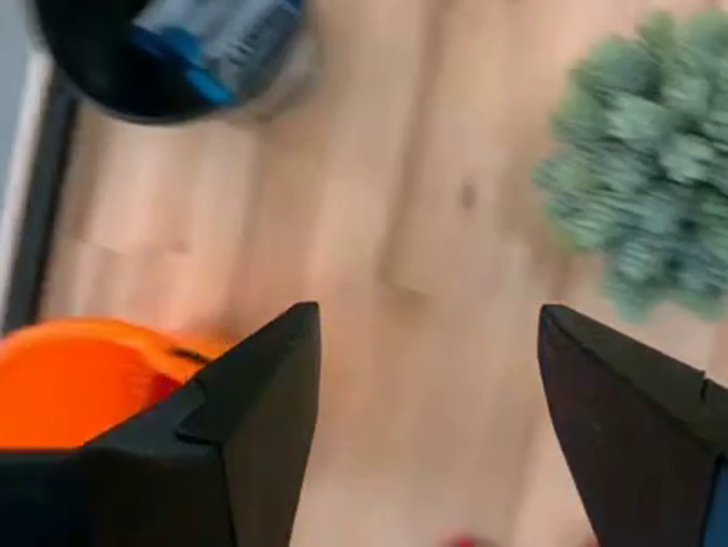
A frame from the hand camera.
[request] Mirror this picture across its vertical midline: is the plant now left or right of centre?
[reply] Left.
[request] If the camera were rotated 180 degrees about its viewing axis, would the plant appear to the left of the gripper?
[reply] Yes.
